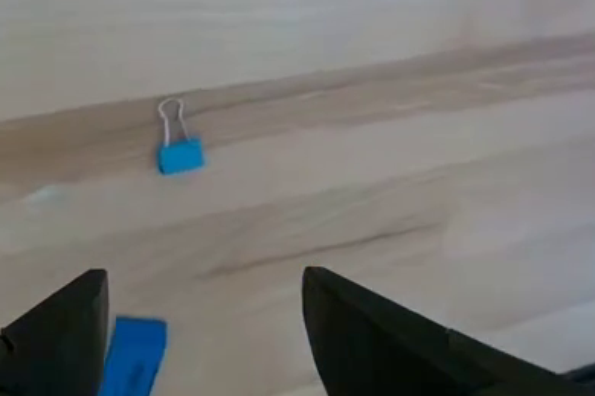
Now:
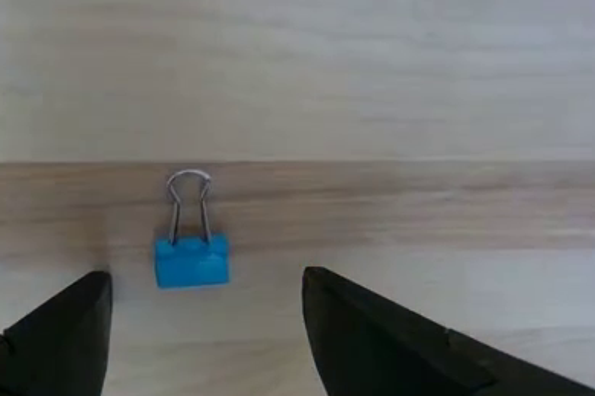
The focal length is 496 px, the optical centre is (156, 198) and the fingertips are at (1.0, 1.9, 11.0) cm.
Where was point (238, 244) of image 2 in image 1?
[208, 142]
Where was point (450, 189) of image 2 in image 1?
[319, 90]
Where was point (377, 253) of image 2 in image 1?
[290, 134]
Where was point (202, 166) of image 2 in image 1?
[177, 96]
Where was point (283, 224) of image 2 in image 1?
[231, 125]
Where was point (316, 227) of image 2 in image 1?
[251, 123]
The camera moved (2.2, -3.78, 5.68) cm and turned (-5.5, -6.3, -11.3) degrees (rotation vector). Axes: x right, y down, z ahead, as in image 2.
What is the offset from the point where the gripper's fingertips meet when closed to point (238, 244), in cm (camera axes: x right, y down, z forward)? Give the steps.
In image 1: (208, 142)
Lens distortion: small
Corrected for the turn = (208, 142) rotated by (5.5, 6.3, 11.3) degrees = (280, 109)
Parallax in y = 109 - 244 = -135 px
Pixels from centre = 109 - 198 = -89 px
Depth = (focal length × move down - pixels from centre × move ahead) / parallax = (496 × (-3.78) - (-89) × 5.68) / (-135) = (-1874.88 - (-505.52)) / (-135) = -1369.36 / (-135) = 10.1 cm
Right of the camera = (x - centre x) × depth / focal length = (238 - 156) × 10.1 / 496 = 1.7 cm
Down from the camera = (y - centre y) × depth / focal length = (244 - 198) × 10.1 / 496 = 0.9 cm
Offset = (right, down, depth) - fingertips = (1.7, 0.9, 10.1) - (1.0, 1.9, 11.0) = (0.7, -1.0, -0.9) cm
Would the fingertips close on that exact spot? maybe
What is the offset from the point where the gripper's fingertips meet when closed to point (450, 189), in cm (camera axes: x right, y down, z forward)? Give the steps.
In image 1: (319, 90)
Lens distortion: small
Corrected for the turn = (319, 90) rotated by (5.5, 6.3, 11.3) degrees = (411, 75)
Parallax in y = 75 - 189 = -114 px
Pixels from centre = 75 - 198 = -123 px
Depth = (focal length × move down - pixels from centre × move ahead) / parallax = (496 × (-3.78) - (-123) × 5.68) / (-114) = (-1874.88 - (-698.64)) / (-114) = -1176.24 / (-114) = 10.3 cm
Right of the camera = (x - centre x) × depth / focal length = (450 - 156) × 10.3 / 496 = 6.1 cm
Down from the camera = (y - centre y) × depth / focal length = (189 - 198) × 10.3 / 496 = -0.2 cm
Offset = (right, down, depth) - fingertips = (6.1, -0.2, 10.3) - (1.0, 1.9, 11.0) = (5.1, -2.1, -0.7) cm
Would the fingertips close on that exact spot? no
